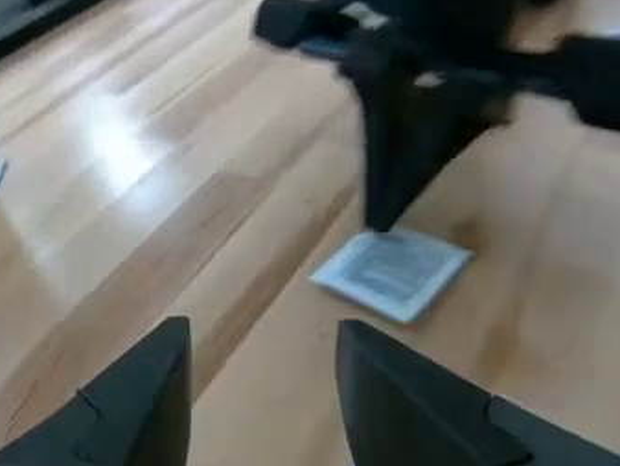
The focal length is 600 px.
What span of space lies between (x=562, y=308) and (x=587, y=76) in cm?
9.6

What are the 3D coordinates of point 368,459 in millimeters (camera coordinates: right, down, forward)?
(8, 34, 90)

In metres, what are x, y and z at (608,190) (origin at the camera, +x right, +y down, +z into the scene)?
(0.147, -0.021, 0.323)

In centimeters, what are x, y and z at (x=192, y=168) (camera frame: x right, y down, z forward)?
(-7.5, -4.1, 37.1)

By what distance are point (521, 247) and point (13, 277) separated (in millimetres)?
259

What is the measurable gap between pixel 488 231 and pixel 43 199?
261 mm

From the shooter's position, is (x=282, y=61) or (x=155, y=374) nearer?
(x=155, y=374)

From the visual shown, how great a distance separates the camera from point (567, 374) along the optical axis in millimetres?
241

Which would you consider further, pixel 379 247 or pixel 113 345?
pixel 379 247

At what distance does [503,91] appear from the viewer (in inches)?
11.15

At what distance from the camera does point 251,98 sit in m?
0.435

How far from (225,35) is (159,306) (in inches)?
12.75

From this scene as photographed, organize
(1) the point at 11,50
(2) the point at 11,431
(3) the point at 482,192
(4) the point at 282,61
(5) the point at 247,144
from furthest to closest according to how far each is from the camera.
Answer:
(1) the point at 11,50 → (4) the point at 282,61 → (5) the point at 247,144 → (3) the point at 482,192 → (2) the point at 11,431

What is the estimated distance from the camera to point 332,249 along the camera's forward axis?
0.304 meters

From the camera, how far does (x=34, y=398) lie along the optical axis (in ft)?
0.798

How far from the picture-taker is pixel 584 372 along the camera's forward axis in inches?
9.51

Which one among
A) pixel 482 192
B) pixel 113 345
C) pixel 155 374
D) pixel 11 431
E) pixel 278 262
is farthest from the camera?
pixel 482 192

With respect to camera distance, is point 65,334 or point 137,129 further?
point 137,129

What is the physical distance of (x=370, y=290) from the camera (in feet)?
0.921

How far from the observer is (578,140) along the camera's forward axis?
0.358m

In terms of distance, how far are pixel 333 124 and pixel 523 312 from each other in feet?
0.598

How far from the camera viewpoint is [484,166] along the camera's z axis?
0.347m

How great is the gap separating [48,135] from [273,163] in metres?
0.182
